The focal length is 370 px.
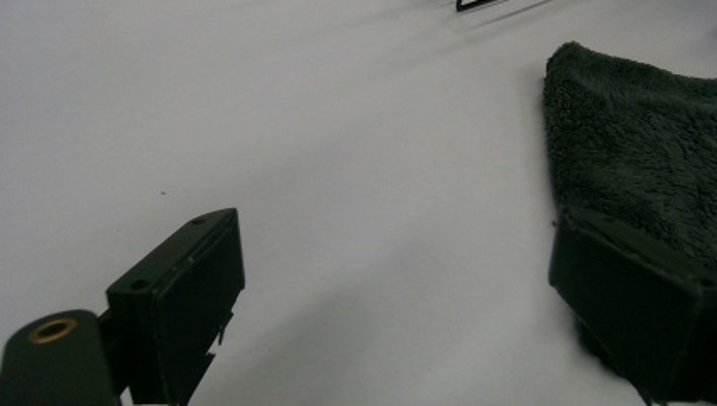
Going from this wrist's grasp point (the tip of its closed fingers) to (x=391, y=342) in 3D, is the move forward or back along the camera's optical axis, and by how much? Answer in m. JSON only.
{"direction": "forward", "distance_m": 0.024}

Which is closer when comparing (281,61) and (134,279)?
(134,279)

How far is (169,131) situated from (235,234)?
0.131 meters

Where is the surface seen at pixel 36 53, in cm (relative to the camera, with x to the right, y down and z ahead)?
(-19.6, -9.1, 22.1)

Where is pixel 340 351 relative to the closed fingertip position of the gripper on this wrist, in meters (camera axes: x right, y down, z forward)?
(-0.016, 0.047, 0.021)

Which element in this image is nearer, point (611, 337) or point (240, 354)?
point (611, 337)

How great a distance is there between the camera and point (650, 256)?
0.068m

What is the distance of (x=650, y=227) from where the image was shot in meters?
0.160

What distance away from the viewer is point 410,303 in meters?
0.148

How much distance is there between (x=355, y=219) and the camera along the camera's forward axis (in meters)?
0.170

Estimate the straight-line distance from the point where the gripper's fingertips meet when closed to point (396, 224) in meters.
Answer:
0.057

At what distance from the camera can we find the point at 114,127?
0.191 m

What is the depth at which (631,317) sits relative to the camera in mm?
70

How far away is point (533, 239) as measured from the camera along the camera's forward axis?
0.172 metres

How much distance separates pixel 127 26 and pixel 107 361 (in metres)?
0.268

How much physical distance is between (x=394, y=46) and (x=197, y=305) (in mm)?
240

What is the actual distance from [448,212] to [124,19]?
0.256 m

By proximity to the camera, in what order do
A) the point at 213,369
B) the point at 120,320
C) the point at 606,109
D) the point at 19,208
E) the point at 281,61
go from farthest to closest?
the point at 281,61
the point at 606,109
the point at 19,208
the point at 213,369
the point at 120,320

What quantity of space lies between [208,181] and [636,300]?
0.544ft

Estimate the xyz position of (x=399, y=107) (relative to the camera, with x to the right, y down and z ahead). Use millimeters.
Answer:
(25, -58, 222)

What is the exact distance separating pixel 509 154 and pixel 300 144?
0.383 feet

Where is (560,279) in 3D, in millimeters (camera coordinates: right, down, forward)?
(49, 19, 88)

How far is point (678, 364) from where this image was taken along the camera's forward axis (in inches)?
2.42

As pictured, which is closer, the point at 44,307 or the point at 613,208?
the point at 44,307

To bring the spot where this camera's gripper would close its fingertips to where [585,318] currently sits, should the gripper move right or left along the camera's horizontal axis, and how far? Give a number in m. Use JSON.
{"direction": "right", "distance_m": 0.041}

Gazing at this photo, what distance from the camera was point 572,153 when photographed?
18.8cm

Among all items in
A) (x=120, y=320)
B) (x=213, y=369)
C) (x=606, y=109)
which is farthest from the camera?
(x=606, y=109)
